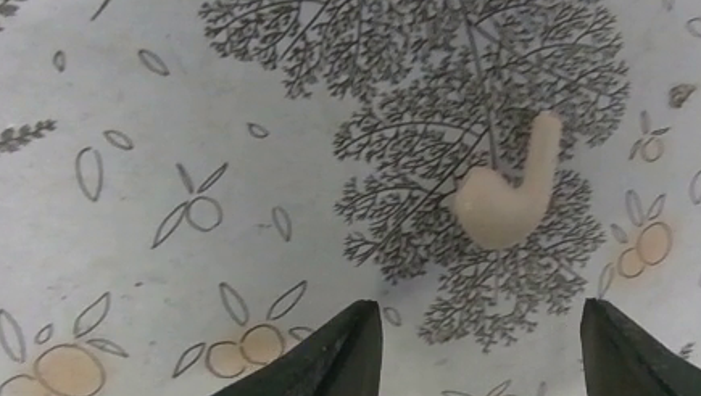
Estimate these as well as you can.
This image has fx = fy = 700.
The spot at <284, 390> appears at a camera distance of 10cm.
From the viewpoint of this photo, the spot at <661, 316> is 17cm away.
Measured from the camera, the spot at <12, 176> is 14cm away.
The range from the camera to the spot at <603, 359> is 11cm.
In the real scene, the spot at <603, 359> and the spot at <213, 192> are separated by 8cm, point to point.
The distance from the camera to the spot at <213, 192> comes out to 14cm.
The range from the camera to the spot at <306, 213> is 15cm.
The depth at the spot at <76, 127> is 14cm.
